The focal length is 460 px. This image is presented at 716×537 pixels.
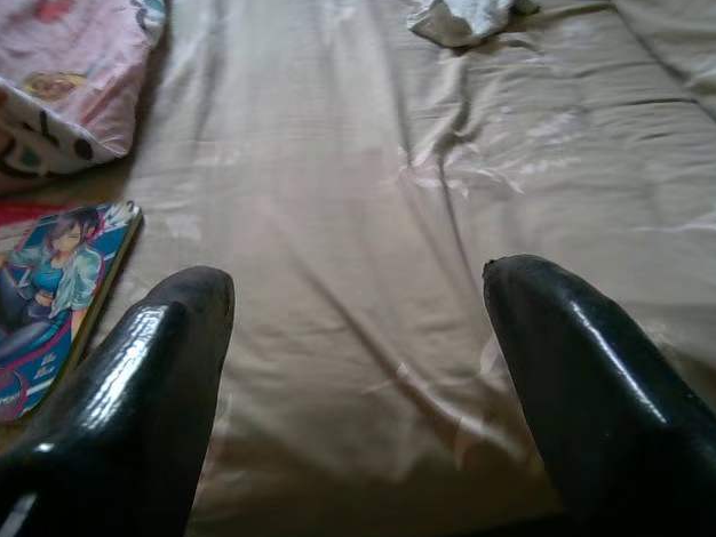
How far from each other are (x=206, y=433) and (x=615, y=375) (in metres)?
0.067

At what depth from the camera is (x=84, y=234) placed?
1.404 feet

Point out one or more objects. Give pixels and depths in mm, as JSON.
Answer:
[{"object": "book", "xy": [52, 299], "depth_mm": 385}]

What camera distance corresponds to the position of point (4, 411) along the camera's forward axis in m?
0.329

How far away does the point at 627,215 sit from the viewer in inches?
17.07

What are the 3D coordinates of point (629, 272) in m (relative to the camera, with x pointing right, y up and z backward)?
(0.234, -0.003, -0.392)

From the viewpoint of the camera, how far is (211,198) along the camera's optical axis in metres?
0.466

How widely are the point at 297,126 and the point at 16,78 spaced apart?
35.6 centimetres

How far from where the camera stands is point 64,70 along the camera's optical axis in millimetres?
578

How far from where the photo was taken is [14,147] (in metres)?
0.446

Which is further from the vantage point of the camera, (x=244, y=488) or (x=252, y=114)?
(x=252, y=114)

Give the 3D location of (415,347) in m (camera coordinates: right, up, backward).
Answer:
(0.045, -0.062, -0.361)

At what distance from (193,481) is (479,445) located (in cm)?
30.0

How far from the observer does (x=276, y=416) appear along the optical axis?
1.112ft

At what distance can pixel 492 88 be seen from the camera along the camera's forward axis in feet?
1.865

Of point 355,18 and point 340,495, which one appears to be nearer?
point 340,495

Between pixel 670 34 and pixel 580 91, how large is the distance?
4.94 inches

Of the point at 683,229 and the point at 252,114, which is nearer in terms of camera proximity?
the point at 683,229
